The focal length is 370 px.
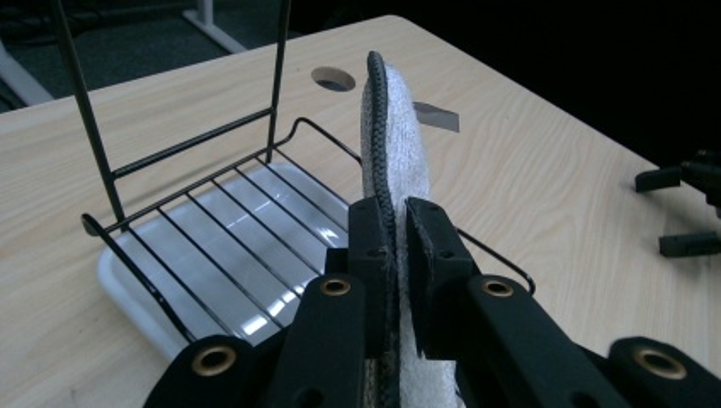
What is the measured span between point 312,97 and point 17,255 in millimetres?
257

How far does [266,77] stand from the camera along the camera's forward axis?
36.9cm

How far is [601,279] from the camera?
0.309 m

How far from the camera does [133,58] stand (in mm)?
1520

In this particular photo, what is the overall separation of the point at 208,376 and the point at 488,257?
26.8 centimetres

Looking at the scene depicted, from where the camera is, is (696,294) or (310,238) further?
(696,294)

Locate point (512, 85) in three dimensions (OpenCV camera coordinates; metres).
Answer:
(0.216, -0.168, 0.522)

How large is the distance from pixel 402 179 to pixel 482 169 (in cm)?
26.3

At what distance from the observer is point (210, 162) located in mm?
277

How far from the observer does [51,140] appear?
252mm

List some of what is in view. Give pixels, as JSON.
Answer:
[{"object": "white tray", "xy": [128, 284]}]

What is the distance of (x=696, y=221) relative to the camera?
414mm

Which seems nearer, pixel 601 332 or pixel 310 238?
pixel 310 238

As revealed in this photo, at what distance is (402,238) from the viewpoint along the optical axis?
0.110 metres

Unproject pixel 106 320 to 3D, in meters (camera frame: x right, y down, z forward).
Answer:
(-0.131, 0.060, 0.188)

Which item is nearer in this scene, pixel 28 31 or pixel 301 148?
pixel 301 148

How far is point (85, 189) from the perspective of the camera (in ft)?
0.768

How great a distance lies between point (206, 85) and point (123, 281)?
0.218 metres
